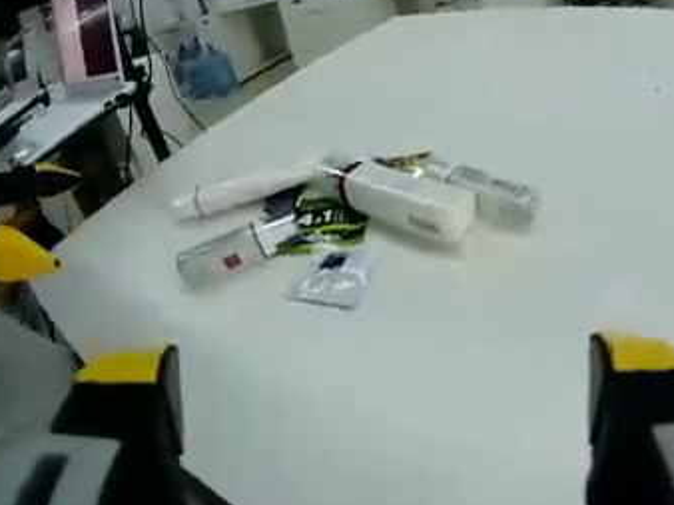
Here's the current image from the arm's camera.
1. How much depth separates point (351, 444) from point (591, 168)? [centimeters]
11.5 cm.
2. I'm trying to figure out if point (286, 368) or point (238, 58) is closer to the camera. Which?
Point (286, 368).
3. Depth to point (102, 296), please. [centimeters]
40.4 cm.
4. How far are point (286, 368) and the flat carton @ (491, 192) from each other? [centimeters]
21.0 cm.
